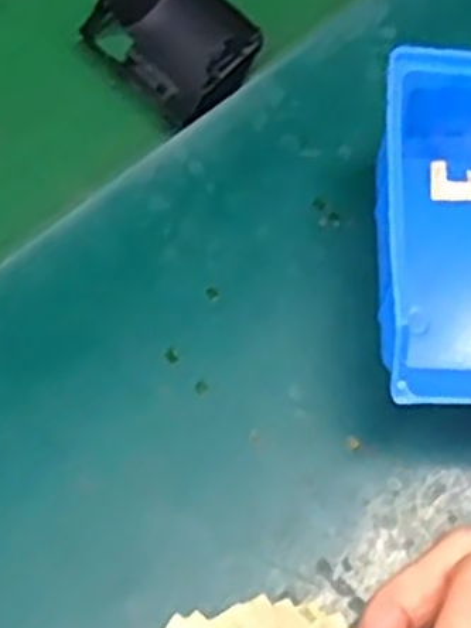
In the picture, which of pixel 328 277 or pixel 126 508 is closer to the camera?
pixel 126 508

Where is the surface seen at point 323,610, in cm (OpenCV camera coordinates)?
(3.2, 10.7, 34.8)

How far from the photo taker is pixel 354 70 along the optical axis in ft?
1.494

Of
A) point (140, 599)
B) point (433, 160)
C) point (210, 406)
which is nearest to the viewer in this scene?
point (140, 599)

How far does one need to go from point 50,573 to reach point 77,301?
10.8 centimetres

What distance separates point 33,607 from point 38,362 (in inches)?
3.73

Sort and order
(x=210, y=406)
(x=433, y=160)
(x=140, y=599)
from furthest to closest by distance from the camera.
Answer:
(x=433, y=160) → (x=210, y=406) → (x=140, y=599)

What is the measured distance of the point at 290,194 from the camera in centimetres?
42.4

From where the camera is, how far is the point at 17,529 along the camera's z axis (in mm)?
362

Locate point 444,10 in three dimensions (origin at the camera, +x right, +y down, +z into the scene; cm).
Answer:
(9.7, -14.1, 47.1)

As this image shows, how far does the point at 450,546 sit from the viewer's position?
27.5cm

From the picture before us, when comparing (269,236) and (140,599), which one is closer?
(140,599)

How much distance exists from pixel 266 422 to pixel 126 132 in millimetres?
151

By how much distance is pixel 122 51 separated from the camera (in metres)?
0.463

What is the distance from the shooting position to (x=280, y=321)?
1.310ft

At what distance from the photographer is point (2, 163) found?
0.433m

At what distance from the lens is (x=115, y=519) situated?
0.361m

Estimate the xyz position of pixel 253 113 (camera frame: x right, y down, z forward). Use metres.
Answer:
(0.008, -0.089, 0.448)

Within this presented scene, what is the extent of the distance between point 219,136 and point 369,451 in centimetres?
15.7

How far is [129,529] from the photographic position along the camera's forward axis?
36.0 cm

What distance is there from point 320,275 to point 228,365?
0.183 feet

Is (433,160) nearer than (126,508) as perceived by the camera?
No

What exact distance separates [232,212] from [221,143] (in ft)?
0.122
